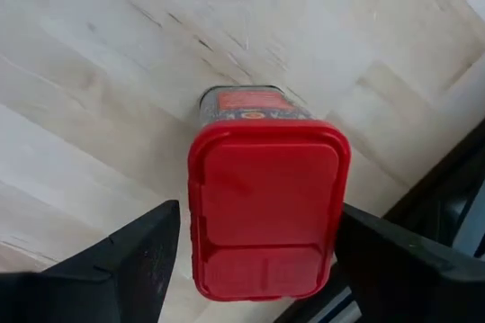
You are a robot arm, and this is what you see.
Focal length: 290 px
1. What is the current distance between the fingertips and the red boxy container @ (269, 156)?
Roughly 0.036 m.
